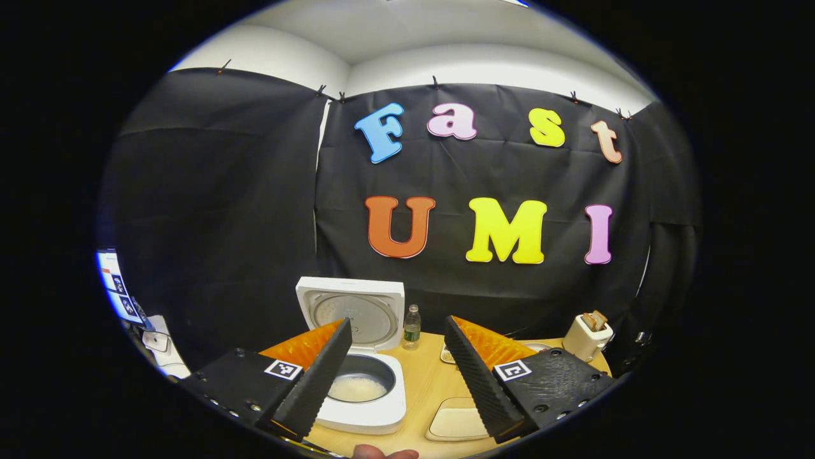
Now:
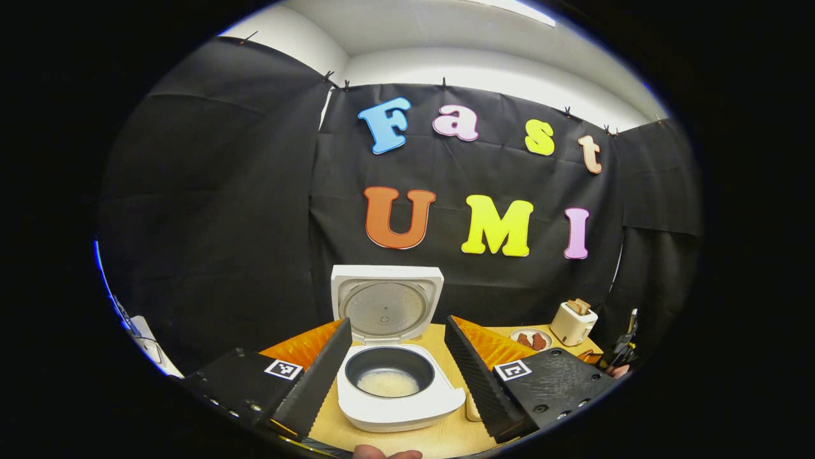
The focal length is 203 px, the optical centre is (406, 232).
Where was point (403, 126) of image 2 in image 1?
[398, 132]
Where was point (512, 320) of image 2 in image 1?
[523, 333]
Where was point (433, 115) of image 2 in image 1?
[427, 117]
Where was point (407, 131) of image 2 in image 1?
[403, 136]
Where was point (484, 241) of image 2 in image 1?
[491, 248]
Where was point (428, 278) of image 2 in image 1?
[384, 293]
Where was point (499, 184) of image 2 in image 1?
[505, 184]
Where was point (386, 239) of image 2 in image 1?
[388, 248]
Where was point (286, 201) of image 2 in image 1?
[291, 215]
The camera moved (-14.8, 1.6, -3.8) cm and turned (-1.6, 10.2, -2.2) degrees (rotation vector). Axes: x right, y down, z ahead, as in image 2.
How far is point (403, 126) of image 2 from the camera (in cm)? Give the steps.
In image 1: (398, 132)
Lens distortion: too large to triangulate
Depth ≈ 83.2 cm
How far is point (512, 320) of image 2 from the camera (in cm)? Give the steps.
In image 1: (523, 333)
Lens distortion: too large to triangulate
Depth ≈ 84.1 cm
